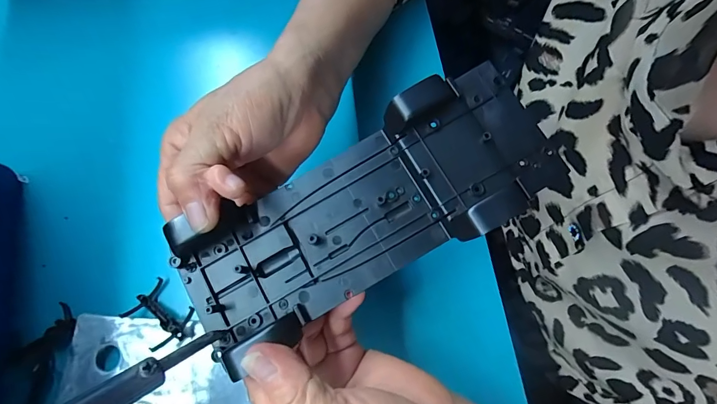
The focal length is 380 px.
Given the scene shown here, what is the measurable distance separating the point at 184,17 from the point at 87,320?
36.9 cm

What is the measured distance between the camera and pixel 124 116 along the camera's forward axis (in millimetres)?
543

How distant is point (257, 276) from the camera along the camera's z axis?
0.642ft

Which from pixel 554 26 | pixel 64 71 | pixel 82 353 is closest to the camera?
pixel 554 26

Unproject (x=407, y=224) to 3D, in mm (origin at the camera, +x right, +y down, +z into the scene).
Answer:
(25, 12, 196)

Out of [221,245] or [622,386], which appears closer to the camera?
[221,245]

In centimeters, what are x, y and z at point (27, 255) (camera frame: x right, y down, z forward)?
(-46.3, 7.5, 53.5)

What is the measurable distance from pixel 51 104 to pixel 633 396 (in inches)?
26.55

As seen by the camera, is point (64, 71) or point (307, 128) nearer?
point (307, 128)

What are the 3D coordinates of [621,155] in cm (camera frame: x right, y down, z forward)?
(15.6, -2.7, 22.6)

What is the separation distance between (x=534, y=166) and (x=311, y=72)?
130 mm

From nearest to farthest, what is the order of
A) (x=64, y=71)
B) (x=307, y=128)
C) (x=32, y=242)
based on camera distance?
(x=307, y=128) < (x=64, y=71) < (x=32, y=242)

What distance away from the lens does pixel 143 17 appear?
1.492ft

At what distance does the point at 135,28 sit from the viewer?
1.525 ft

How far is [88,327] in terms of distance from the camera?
27.8 cm

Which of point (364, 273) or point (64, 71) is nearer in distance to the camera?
point (364, 273)

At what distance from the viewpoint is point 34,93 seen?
1.571 feet

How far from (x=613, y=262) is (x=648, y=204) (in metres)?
0.044

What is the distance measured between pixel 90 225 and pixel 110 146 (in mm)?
130

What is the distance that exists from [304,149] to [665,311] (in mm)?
223

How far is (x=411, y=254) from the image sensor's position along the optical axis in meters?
0.194

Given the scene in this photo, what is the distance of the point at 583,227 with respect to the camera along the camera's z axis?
0.822 ft

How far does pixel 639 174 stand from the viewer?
0.220 metres
